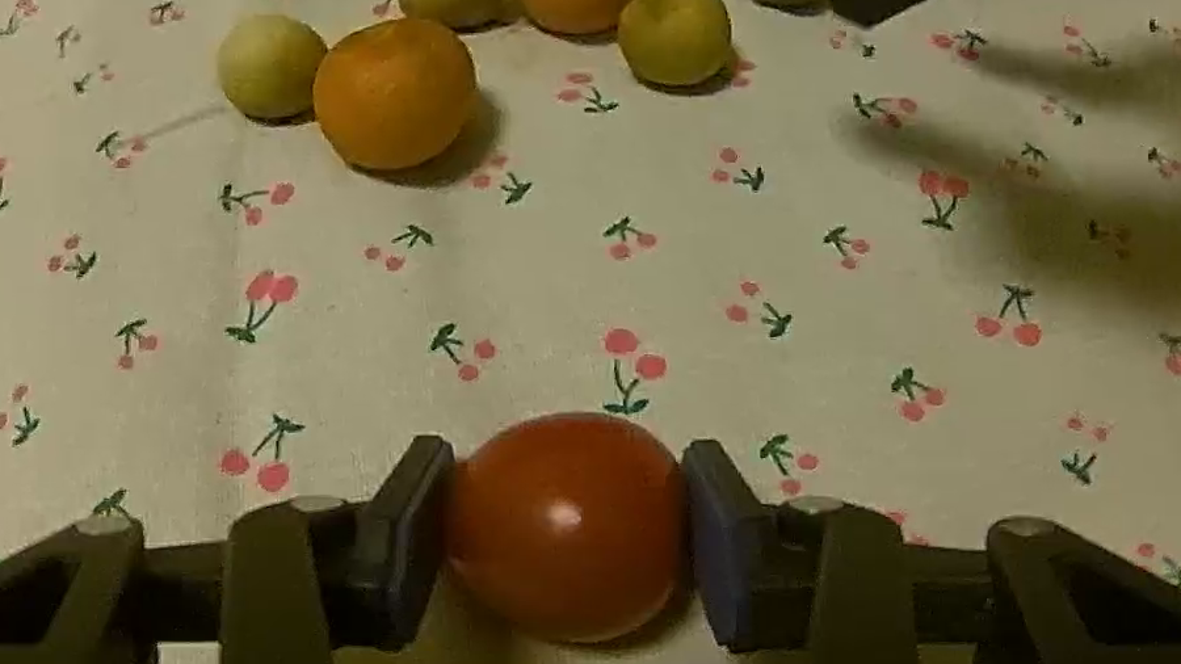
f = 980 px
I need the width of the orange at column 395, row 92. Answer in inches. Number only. 1.4
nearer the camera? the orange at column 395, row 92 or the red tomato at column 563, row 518 red tomato
